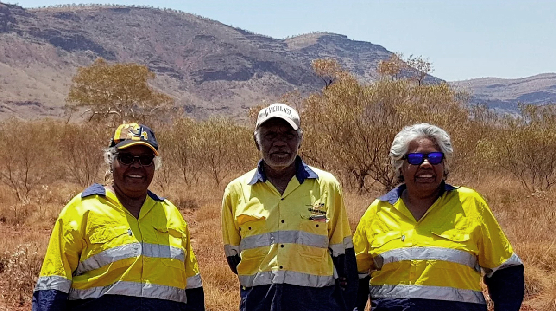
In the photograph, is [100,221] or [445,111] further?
[445,111]

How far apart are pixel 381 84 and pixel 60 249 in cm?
1119

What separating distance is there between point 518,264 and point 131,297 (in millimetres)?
2032

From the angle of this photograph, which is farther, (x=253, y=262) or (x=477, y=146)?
(x=477, y=146)

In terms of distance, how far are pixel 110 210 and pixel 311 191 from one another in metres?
1.09

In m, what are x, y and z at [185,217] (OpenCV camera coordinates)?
(-2.24, 1.49, 11.85)

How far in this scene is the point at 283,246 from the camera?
2.68m

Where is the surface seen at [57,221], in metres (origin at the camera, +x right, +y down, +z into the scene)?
(-1.12, 0.33, 2.49)

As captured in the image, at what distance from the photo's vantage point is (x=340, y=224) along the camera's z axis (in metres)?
2.80

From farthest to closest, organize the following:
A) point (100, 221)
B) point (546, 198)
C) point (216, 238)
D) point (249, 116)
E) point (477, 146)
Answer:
point (249, 116) → point (477, 146) → point (546, 198) → point (216, 238) → point (100, 221)

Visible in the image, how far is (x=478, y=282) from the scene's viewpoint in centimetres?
264

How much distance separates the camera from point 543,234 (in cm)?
871

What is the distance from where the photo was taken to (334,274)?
2756mm

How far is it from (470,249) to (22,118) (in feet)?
246

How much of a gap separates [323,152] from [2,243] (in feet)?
25.3

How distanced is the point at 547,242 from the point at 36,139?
15903mm

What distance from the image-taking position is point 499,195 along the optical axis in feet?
44.2

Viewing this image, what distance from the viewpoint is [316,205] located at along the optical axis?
2.74 meters

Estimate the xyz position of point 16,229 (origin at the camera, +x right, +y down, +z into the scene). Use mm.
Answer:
(-5235, 1479, 9805)

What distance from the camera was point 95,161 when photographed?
50.1 feet

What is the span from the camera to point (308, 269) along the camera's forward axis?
2.68 meters

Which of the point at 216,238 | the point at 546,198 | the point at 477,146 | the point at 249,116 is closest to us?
the point at 216,238
